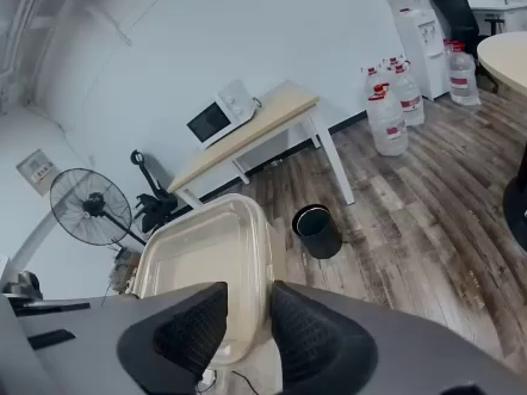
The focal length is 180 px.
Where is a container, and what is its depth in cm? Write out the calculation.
Position in the image: (314, 226)
Opposite edges: (302, 208), (334, 254)
Size in the image = sqrt((334 - 302)^2 + (254 - 208)^2) = 56 px
True size: about 34.6 cm
Distance = focal length * true size / size in the image = 180 * 34.6 / 56 = 111.2 cm
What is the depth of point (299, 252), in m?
1.21
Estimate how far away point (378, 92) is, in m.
1.04
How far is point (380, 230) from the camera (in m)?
0.96
